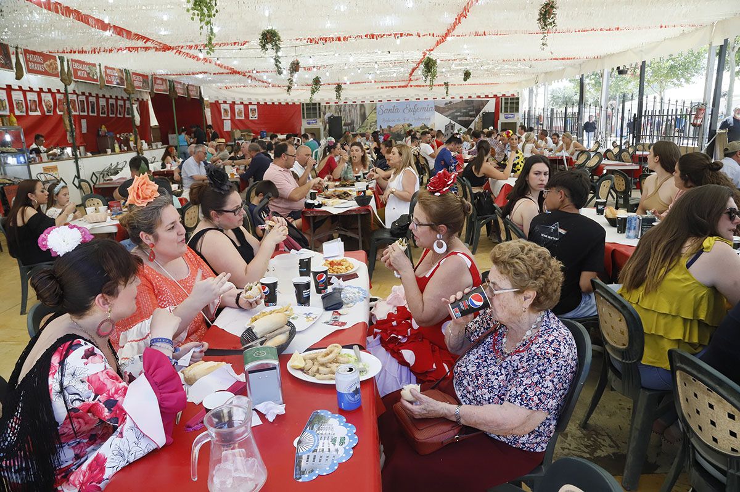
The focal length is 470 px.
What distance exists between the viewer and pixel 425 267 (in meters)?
2.61

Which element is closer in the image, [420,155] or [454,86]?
[420,155]

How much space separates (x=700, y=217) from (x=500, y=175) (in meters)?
4.22

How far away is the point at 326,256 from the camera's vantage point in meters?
3.21

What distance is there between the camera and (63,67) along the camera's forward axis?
9867 mm

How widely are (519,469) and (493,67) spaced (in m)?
15.8

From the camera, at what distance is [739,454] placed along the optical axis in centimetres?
155

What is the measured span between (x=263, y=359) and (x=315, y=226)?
460 cm

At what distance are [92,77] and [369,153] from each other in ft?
22.6

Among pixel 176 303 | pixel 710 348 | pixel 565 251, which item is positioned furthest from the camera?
pixel 565 251

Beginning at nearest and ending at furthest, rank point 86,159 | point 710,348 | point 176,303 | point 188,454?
1. point 188,454
2. point 710,348
3. point 176,303
4. point 86,159

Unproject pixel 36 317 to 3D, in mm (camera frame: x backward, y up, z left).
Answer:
(-2102, -318, 1475)

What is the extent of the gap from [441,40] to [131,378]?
943 centimetres

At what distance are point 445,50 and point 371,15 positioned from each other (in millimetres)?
4577

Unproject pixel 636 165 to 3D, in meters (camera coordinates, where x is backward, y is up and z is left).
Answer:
(-9.07, 1.54, -5.09)

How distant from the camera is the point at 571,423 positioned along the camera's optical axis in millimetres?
2887

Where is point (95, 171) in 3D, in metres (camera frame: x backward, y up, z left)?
(-11.74, 1.85, 6.78)

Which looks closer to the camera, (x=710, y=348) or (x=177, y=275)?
(x=710, y=348)

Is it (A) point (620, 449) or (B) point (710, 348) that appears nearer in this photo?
(B) point (710, 348)

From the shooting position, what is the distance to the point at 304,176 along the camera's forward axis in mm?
6215

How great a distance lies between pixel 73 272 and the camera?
59.9 inches

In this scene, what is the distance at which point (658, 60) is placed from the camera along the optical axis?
26.5 metres

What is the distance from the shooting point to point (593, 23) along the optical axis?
324 inches
